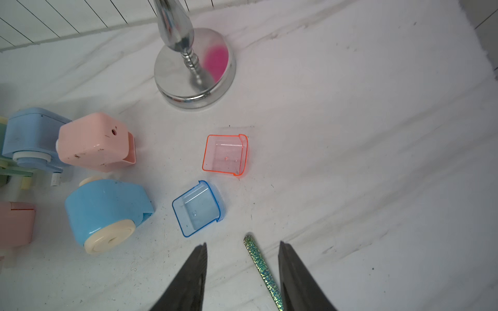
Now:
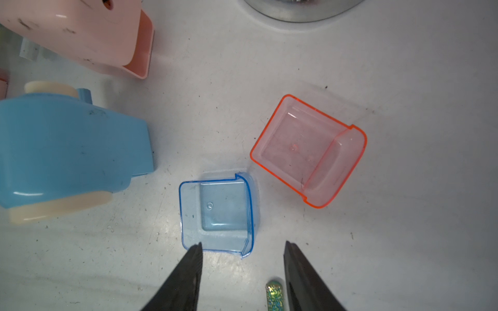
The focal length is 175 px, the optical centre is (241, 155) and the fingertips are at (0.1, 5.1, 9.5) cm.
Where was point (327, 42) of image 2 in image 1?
[222, 108]
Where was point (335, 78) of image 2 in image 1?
[231, 120]
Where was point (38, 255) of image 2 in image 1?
out of view
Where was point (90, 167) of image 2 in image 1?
[123, 207]
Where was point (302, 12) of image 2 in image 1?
[205, 101]
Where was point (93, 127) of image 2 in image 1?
[119, 189]
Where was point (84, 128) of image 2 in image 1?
[116, 189]
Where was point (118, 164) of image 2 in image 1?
[135, 205]
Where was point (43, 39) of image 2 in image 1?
[83, 161]
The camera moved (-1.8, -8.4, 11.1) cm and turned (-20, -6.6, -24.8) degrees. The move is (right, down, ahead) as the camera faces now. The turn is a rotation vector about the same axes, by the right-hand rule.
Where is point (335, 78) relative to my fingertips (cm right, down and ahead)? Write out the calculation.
Match in image 1: (231, 120)
Lens distortion: small
Corrected for the turn = (231, 120) rotated by (20, 6.6, 24.8) degrees = (283, 54)
Parallax in x = 283 − 335 = -52 px
Pixels from centre = 283 − 241 = 42 px
Depth = (focal length × move right − pixels from centre × move ahead) ÷ parallax = (175 × (-1.8) − 42 × 11.1) ÷ (-52) = (-315 − 466.2) ÷ (-52) = -781.2 ÷ (-52) = 15.0 cm
Right of the camera ≈ 8.0 cm
Down from the camera ≈ -6.2 cm
Offset = (right, down, depth) − fingertips = (8.0, -6.2, 15.0) − (0.1, 5.1, 9.5) = (7.9, -11.3, 5.5) cm
If I closed now, would that point be between the fingertips? no
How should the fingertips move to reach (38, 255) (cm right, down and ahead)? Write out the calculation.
Match in image 1: out of view, so can't triangulate
Depth by eye ≈ 19.2 cm
Right of the camera ≈ -22.5 cm
Down from the camera ≈ 10.4 cm
Offset = (right, down, depth) − fingertips = (-22.5, 10.4, 19.2) − (0.1, 5.1, 9.5) = (-22.6, 5.3, 9.7) cm
If I closed now, would that point be between the fingertips? no
